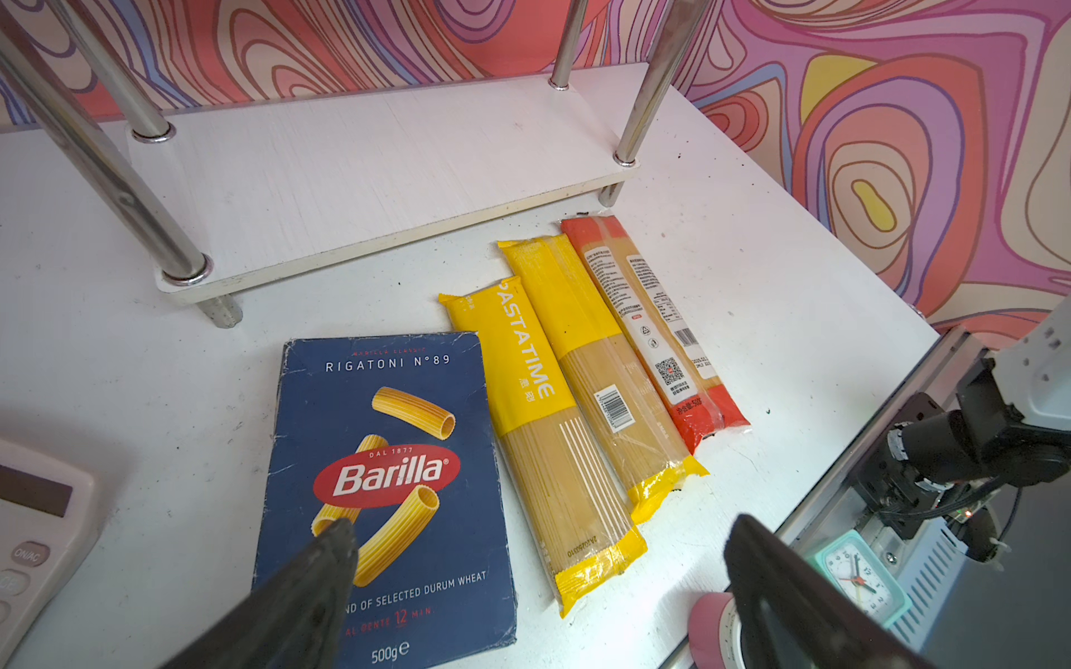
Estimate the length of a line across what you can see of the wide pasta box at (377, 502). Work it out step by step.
Real size ≈ 13.9 cm
Edges: (264, 507), (500, 497)
Size in the image = √((500 − 264)² + (507 − 497)²) = 236 px
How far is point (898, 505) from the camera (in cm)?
38.5
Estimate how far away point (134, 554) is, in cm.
25.0
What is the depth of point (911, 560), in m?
0.368
